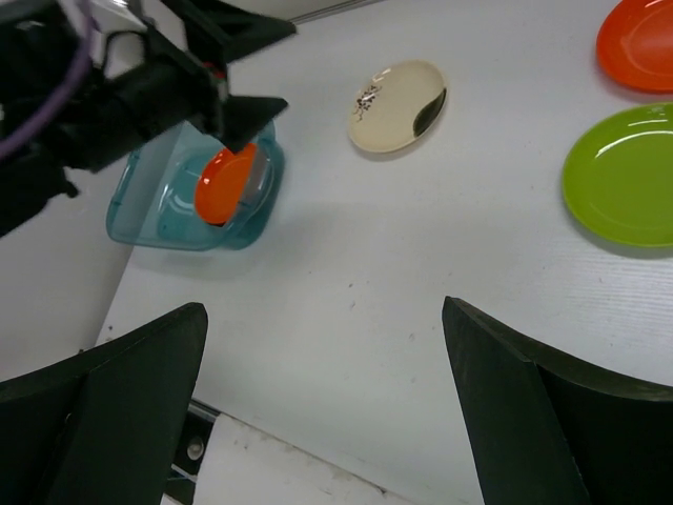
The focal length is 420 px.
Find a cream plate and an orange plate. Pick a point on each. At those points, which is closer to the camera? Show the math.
Cream plate: at (403, 99), depth ≈ 58.8 cm
Orange plate: at (634, 46), depth ≈ 43.9 cm
Depths: 43.9 < 58.8
Answer: orange plate
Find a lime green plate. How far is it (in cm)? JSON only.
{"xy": [617, 170], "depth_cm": 40.6}
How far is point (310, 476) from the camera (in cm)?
46.9
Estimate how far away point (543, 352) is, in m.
0.091
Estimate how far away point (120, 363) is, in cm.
9.1
